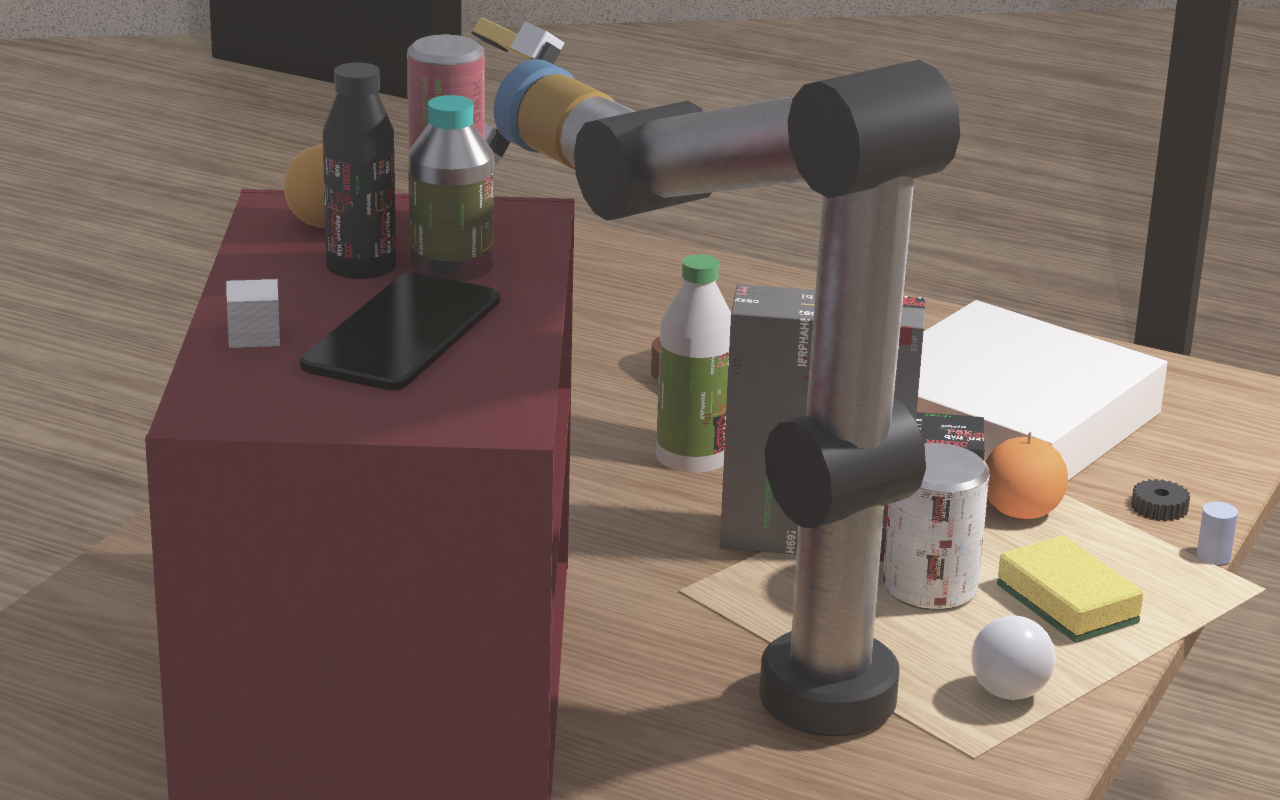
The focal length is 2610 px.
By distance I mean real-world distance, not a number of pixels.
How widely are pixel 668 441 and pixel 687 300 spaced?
0.13 meters

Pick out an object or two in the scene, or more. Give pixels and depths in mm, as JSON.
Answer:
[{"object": "box", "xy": [1037, 382], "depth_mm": 2239}, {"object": "phone", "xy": [400, 331], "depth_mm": 1678}]

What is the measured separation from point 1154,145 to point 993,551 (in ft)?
9.34

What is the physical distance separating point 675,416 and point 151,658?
49.8cm

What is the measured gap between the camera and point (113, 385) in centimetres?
379.9

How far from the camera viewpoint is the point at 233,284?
167.8cm

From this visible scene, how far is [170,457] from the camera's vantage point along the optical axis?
1.56 meters

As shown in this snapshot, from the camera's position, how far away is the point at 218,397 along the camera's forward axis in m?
1.61

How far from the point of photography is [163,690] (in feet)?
5.36

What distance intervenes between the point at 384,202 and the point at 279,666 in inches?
12.95

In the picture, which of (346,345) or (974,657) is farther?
(974,657)

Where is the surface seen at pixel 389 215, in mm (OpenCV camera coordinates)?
(-169, -125, 1762)

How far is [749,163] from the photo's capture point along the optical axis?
1.77 metres

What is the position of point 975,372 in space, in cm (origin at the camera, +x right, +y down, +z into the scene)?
(29.0, -2.4, 225.3)

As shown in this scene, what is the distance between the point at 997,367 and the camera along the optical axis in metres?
2.26

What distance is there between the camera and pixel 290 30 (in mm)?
4951

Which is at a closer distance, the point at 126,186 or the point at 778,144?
the point at 778,144

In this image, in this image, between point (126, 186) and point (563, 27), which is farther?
point (563, 27)
